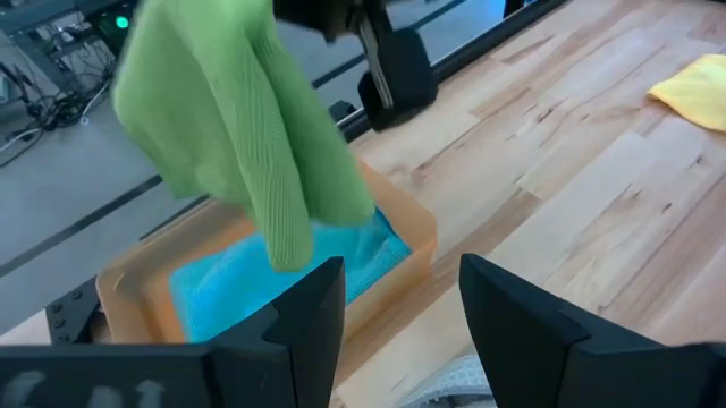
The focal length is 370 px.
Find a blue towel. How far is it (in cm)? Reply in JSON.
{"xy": [228, 283], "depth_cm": 33.6}
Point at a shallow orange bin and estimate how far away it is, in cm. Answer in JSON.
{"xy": [132, 282], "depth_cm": 35.4}
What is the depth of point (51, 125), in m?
2.272
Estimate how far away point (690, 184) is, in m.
0.360
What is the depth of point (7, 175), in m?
2.042
